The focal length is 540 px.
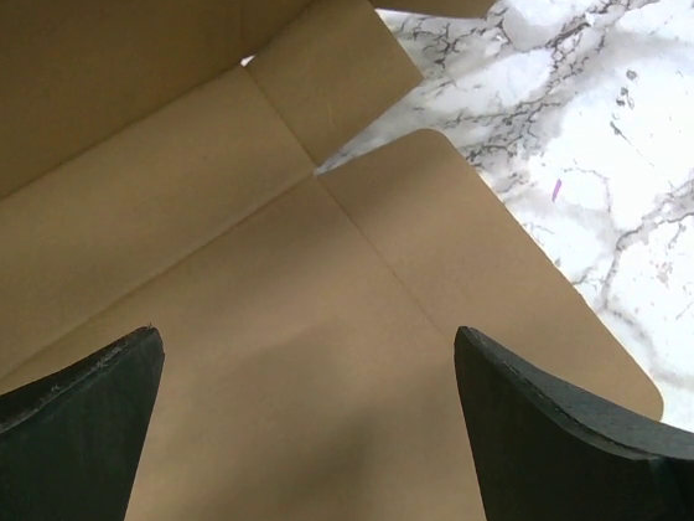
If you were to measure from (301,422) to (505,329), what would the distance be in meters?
0.094

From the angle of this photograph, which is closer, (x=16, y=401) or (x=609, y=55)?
(x=16, y=401)

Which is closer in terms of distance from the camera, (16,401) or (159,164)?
(16,401)

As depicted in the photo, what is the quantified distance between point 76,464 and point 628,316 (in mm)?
228

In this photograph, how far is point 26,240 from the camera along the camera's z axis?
8.07 inches

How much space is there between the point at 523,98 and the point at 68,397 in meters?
0.242

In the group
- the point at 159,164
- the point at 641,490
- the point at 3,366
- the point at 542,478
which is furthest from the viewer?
the point at 159,164

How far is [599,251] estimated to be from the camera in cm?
24.8

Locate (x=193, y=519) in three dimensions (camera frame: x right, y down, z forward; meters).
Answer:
(-0.055, 0.092, 0.187)

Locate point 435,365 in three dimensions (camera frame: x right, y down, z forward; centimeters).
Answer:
(3.6, 4.3, 21.9)

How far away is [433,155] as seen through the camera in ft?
0.809

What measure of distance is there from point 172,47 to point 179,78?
2.3 centimetres

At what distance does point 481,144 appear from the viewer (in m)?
0.253

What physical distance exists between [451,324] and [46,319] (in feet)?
0.523

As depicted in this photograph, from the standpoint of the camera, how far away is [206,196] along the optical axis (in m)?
0.223

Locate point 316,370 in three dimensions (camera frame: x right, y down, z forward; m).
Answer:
(-0.012, 0.043, 0.210)

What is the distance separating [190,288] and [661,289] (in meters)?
0.209

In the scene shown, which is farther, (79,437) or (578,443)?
(79,437)

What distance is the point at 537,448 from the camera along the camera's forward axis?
3.62 inches

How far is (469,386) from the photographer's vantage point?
5.32 inches

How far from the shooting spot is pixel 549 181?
0.833 ft

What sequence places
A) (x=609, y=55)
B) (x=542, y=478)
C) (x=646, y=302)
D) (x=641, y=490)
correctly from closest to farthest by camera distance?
(x=641, y=490) < (x=542, y=478) < (x=646, y=302) < (x=609, y=55)

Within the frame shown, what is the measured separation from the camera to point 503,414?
0.109m
